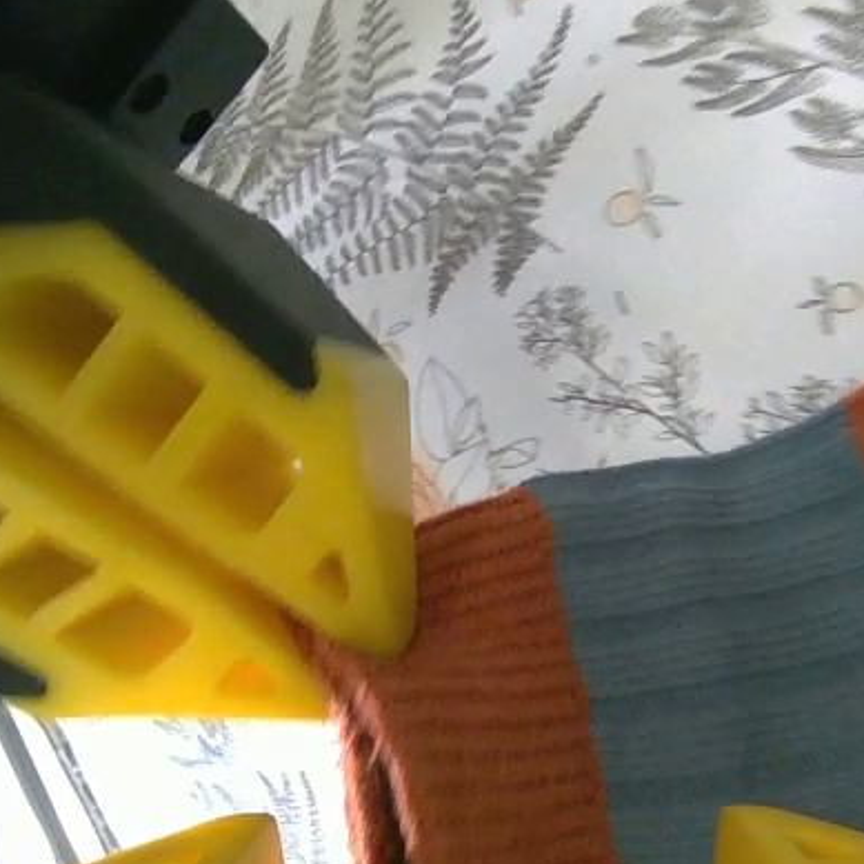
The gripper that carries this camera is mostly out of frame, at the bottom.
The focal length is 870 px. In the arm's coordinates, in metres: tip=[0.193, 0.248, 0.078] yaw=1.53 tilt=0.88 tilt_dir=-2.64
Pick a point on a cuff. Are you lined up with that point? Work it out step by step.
Cuff: pixel (483, 700)
Spot straight below the gripper: (554, 842)
Offset right in the image ≈ -0.007 m
Offset up in the image ≈ 0.017 m
Image right, in the arm's axes = (cos(yaw), sin(yaw)) = (cos(1.53), sin(1.53)) = (0.041, 0.999)
Image up, in the arm's axes = (-sin(yaw), cos(yaw)) = (-0.999, 0.041)
Move = offset right * image right + offset up * image up = -0.007 * (0.041, 0.999) + 0.017 * (-0.999, 0.041) = (-0.017, -0.006) m
New position = tip + move = (0.193, 0.248) + (-0.017, -0.006) = (0.176, 0.242) m
Distance to move = sqrt((-0.017)^2 + (-0.006)^2) = 0.018 m
Lined up (within 0.02 m)? 0.018 < 0.02, so yes
